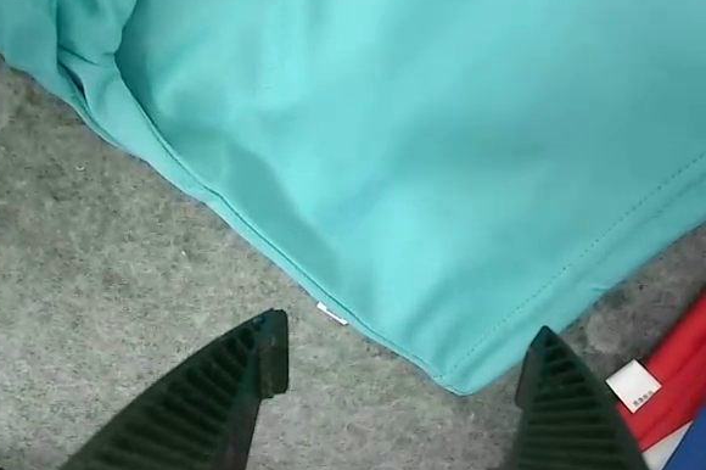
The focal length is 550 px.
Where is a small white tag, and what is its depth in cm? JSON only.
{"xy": [631, 384], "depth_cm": 21.4}
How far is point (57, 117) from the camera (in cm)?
18.2
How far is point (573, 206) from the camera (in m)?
0.18
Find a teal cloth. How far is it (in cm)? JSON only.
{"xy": [455, 134], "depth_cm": 17.4}
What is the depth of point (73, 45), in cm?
15.4
